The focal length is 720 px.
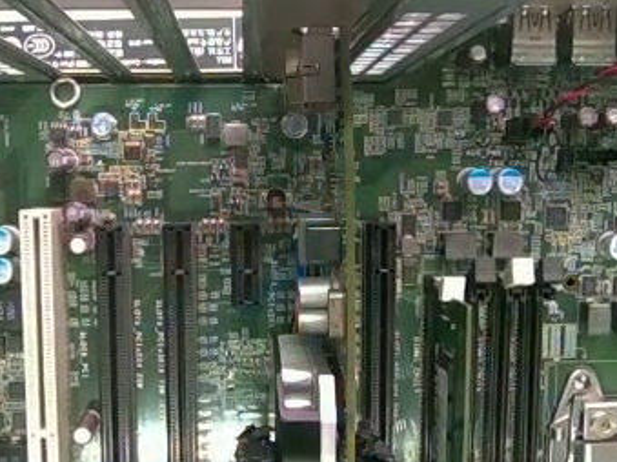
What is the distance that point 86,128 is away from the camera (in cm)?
21.7

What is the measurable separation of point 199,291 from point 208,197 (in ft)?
0.098

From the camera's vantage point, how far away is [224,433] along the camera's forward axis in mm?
227

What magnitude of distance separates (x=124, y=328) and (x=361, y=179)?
0.286ft

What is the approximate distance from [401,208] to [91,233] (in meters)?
0.096

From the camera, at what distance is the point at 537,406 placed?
234 millimetres

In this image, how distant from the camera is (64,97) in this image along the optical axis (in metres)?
0.216

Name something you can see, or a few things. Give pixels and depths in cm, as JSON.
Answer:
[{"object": "gpu", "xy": [308, 430], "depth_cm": 12.9}]

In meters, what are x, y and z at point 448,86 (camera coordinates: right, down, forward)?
(0.043, -0.045, 0.225)

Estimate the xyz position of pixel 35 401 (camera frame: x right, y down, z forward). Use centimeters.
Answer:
(-8.2, 5.1, 20.9)

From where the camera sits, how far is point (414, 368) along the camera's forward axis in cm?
22.9

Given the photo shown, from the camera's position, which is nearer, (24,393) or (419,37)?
(419,37)

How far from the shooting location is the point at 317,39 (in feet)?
0.504

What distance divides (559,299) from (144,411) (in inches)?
5.40

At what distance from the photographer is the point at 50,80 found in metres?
0.214

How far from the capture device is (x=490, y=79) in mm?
224
